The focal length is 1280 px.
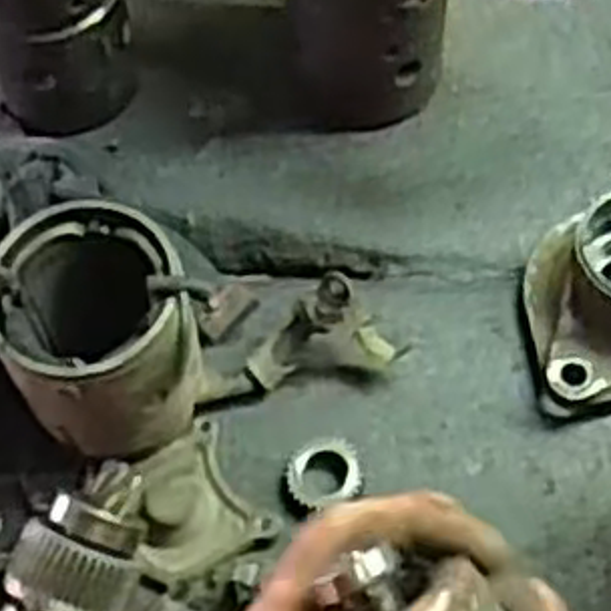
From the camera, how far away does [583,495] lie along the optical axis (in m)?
0.620

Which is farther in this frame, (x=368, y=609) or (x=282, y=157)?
(x=282, y=157)

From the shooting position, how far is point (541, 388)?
2.106 ft

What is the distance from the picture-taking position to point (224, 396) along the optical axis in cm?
65.1

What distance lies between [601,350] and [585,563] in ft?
0.325

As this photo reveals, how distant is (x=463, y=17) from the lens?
772mm

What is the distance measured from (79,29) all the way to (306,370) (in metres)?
0.211

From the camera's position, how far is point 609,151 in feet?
2.313

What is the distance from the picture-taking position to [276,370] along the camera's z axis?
0.647 metres

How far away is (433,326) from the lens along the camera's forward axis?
2.189ft

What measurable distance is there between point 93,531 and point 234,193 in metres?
0.214

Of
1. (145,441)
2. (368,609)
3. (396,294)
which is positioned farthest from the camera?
(396,294)

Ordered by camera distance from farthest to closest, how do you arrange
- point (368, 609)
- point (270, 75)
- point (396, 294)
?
1. point (270, 75)
2. point (396, 294)
3. point (368, 609)

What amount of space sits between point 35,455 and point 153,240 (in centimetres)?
13.0

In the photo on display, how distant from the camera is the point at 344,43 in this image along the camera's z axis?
673 millimetres

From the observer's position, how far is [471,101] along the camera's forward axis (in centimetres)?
73.4

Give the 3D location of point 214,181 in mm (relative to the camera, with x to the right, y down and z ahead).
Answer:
(-50, -69, 716)

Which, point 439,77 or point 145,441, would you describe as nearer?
point 145,441

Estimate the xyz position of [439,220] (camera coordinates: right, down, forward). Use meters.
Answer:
(0.073, -0.046, 0.697)

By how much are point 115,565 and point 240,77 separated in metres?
0.321

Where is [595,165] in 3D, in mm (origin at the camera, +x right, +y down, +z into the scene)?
(162, -77, 700)

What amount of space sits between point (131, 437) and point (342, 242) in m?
0.160
